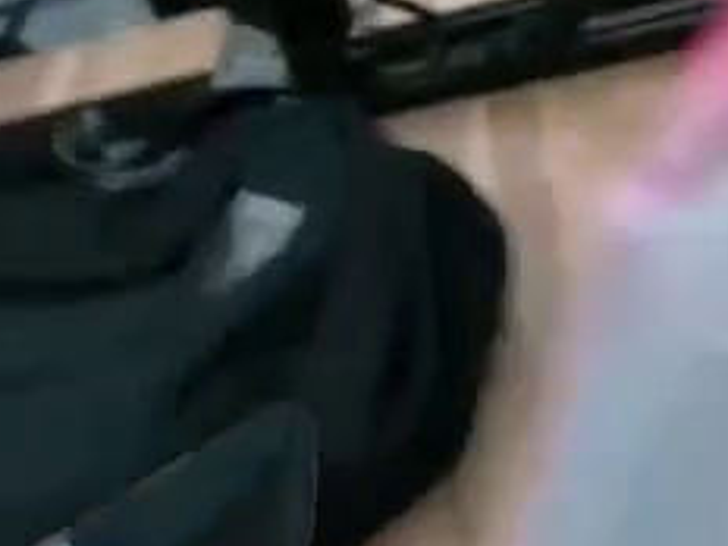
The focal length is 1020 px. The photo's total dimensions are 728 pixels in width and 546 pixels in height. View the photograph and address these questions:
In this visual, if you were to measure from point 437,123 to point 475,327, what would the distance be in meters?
0.22

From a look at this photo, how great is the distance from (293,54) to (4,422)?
10.75 inches

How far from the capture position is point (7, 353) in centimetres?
52.2

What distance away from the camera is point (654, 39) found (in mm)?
593

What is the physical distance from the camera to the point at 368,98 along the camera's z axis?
64.2cm

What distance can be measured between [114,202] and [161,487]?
49.3cm

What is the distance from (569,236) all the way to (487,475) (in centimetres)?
14.5

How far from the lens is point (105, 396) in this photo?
0.44m

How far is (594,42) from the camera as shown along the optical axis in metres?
0.61

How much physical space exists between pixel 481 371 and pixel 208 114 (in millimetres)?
230

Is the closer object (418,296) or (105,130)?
(418,296)

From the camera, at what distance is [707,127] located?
0.641 feet

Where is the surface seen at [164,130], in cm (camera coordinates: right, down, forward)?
(-10.8, -7.9, 58.1)

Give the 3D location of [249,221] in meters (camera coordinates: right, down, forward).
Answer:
(-0.047, -0.022, 0.444)

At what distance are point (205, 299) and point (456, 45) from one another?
0.29 m

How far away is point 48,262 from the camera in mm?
549

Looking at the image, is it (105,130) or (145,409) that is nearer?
(145,409)

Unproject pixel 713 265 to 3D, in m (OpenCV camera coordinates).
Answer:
(0.067, -0.002, 0.187)

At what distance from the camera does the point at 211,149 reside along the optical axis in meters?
0.53

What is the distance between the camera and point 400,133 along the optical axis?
63.3 centimetres
